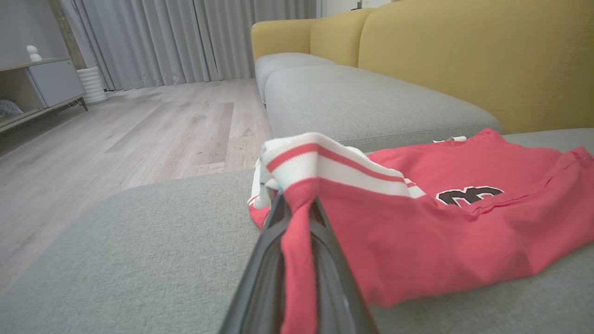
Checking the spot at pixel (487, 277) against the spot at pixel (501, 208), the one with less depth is the spot at pixel (487, 277).
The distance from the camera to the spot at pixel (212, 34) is two hundred ninety-three centimetres.
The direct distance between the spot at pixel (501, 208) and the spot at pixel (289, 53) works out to two hundred thirty-nine centimetres.
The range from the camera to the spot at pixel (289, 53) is two hundred twenty-two centimetres.
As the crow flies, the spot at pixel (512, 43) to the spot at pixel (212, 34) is three hundred twenty-seven centimetres.
